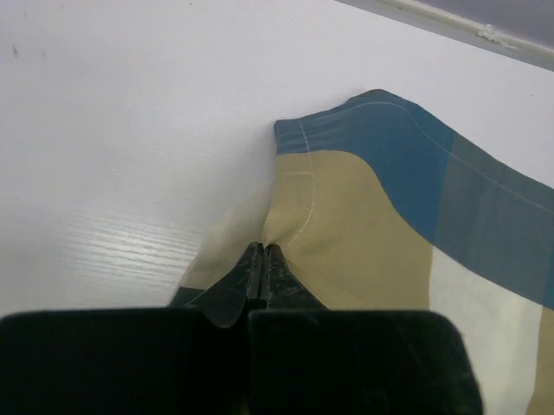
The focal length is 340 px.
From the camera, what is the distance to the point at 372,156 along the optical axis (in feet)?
0.895

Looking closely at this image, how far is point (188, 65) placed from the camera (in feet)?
0.948

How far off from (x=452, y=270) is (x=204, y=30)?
0.967ft

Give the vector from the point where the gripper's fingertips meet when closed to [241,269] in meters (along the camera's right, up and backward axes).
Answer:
(-0.006, -0.002, 0.039)

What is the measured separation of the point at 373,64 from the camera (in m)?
0.322

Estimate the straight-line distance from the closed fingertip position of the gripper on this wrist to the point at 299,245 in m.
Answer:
0.082

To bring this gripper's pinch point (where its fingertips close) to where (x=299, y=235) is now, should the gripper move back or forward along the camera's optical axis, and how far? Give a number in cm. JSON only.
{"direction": "forward", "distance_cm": 8.0}

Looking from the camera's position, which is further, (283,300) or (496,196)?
(496,196)

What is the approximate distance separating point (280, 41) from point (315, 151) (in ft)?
0.411

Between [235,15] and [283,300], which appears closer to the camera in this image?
[283,300]

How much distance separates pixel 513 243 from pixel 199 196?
0.273 m

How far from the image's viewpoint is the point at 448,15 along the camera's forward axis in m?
0.355

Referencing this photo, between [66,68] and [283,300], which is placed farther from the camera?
[66,68]

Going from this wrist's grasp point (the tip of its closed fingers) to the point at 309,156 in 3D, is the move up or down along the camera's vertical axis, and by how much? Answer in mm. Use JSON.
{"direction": "up", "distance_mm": 58}

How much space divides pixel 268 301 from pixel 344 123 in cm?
22.4

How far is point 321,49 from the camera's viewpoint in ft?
1.036

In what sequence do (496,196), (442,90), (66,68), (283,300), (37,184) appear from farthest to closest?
1. (442,90)
2. (496,196)
3. (66,68)
4. (37,184)
5. (283,300)

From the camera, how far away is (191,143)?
0.900 feet

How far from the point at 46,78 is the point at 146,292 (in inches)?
7.37

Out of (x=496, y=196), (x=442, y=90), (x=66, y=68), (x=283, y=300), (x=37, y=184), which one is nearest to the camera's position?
(x=283, y=300)

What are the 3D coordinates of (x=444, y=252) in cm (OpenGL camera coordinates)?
(13.5, -3.3, -27.5)

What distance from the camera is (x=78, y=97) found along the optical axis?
0.266 metres

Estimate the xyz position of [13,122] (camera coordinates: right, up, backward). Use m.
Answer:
(-0.201, 0.068, -0.253)

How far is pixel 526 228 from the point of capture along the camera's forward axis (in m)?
0.302

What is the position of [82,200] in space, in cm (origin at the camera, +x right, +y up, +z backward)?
(-14.7, 0.9, -25.0)

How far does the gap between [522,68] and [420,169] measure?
19.2cm

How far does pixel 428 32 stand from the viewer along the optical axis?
0.342 m
